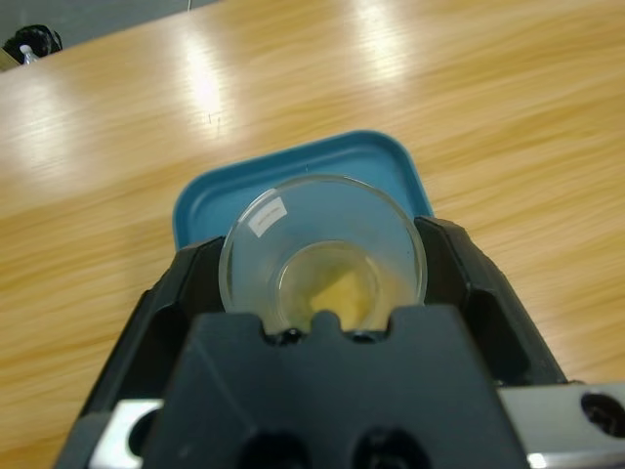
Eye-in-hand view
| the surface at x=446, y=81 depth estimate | 22.7 cm |
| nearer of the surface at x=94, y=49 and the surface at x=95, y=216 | The surface at x=95, y=216 |
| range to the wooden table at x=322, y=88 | 23.5 cm |
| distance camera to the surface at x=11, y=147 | 24.9 cm |
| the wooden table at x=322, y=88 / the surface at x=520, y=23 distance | 17.5 cm |
